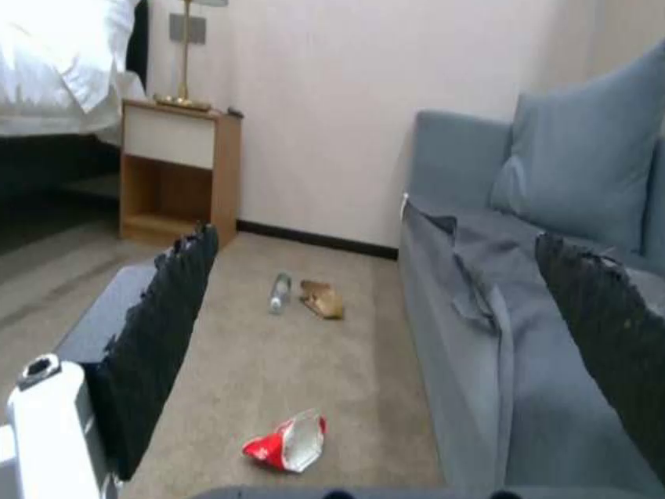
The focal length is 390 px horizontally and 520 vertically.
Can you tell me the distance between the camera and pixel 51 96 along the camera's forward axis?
120.4 cm

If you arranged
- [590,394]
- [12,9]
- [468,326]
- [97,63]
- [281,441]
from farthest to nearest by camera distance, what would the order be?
[12,9] → [97,63] → [281,441] → [468,326] → [590,394]

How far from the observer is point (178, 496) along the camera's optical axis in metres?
0.66

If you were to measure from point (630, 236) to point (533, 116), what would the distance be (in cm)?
54.2

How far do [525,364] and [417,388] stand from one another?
0.60 meters

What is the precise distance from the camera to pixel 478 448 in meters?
0.50

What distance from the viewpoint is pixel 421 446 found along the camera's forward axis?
0.85 m

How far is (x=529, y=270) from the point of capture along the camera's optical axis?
2.477 feet

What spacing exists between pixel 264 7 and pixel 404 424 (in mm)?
1562

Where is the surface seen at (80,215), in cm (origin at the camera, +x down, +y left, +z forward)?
(-11.6, 114.0, 176.6)

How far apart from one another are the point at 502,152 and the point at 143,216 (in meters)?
1.57

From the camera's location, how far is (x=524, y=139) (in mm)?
1536

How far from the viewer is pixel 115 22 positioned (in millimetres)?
1661

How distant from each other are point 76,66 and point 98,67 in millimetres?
62

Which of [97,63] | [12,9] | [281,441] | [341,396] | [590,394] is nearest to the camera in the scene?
[590,394]

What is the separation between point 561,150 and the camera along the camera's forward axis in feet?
4.28

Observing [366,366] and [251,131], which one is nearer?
[366,366]

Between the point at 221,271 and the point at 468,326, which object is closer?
the point at 468,326

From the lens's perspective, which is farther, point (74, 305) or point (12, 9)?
point (12, 9)

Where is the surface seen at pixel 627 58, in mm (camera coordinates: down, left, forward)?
(-562, -1157, 1453)

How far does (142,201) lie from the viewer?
171.0 centimetres

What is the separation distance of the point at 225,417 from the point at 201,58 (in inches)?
58.11

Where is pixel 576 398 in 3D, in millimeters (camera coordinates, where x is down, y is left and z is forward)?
(126, -276, 430)
